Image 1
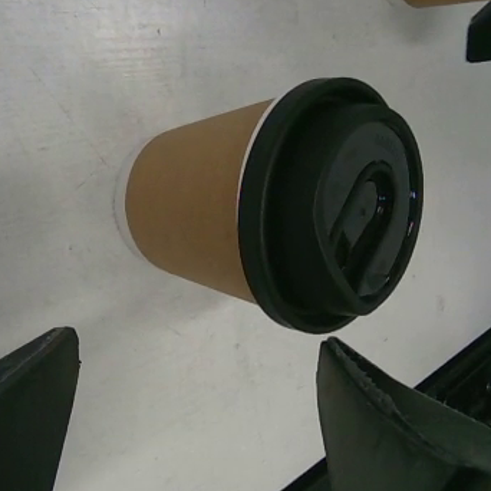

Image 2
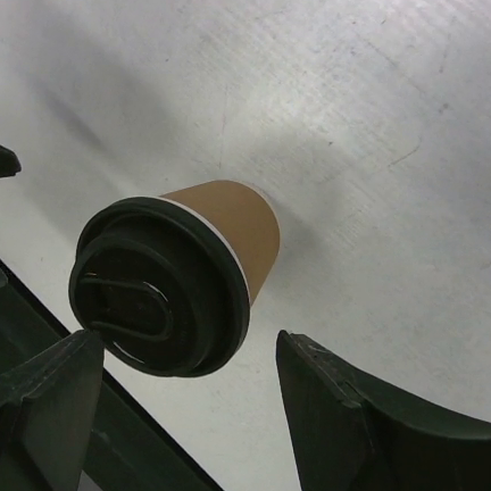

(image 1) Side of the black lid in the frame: right.
